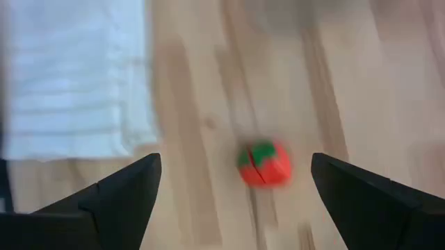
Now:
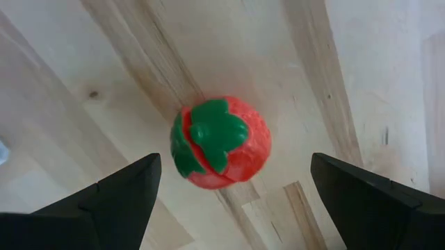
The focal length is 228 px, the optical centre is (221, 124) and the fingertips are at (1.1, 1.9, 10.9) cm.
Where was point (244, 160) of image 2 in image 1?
[273, 171]
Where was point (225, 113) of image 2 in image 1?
[269, 144]
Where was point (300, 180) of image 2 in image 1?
[310, 222]
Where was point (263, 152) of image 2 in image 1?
[284, 169]
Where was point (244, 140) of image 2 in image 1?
[275, 159]
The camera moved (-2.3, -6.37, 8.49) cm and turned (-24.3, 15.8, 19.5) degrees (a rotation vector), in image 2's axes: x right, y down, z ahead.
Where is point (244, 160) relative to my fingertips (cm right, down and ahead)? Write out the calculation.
In image 1: (273, 171)
Lens distortion: small
Without the rotation = (273, 171) rotated by (24.3, -15.8, -19.5) degrees = (206, 65)
Disparity in y = 65 − 160 = -95 px
Pixels from centre = 65 − 124 = -59 px
Depth = (focal length × move down − pixels from centre × move ahead) ÷ disparity = (228 × (-6.37) − (-59) × 8.49) ÷ (-95) = (-1452.36 − (-500.91)) ÷ (-95) = -951.45 ÷ (-95) = 10.0 cm
Right of the camera = (x − centre x) × depth ÷ focal length = (244 − 221) × 10.0 ÷ 228 = 1.0 cm
Down from the camera = (y − centre y) × depth ÷ focal length = (160 − 124) × 10.0 ÷ 228 = 1.6 cm
Offset = (right, down, depth) − fingertips = (1.0, 1.6, 10.0) − (1.1, 1.9, 10.9) = (-0.1, -0.3, -0.9) cm
Between the fingers? yes
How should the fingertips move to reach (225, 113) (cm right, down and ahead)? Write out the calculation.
In image 1: (269, 144)
Lens distortion: small
Without the rotation = (269, 144) rotated by (24.3, -15.8, -19.5) degrees = (194, 39)
Disparity in y = 39 − 113 = -74 px
Pixels from centre = 39 − 124 = -85 px
Depth = (focal length × move down − pixels from centre × move ahead) ÷ disparity = (228 × (-6.37) − (-85) × 8.49) ÷ (-74) = (-1452.36 − (-721.65)) ÷ (-74) = -730.71 ÷ (-74) = 9.9 cm
Right of the camera = (x − centre x) × depth ÷ focal length = (225 − 221) × 9.9 ÷ 228 = 0.2 cm
Down from the camera = (y − centre y) × depth ÷ focal length = (113 − 124) × 9.9 ÷ 228 = -0.5 cm
Offset = (right, down, depth) − fingertips = (0.2, -0.5, 9.9) − (1.1, 1.9, 10.9) = (-0.9, -2.4, -1.0) cm
Between the fingers? no
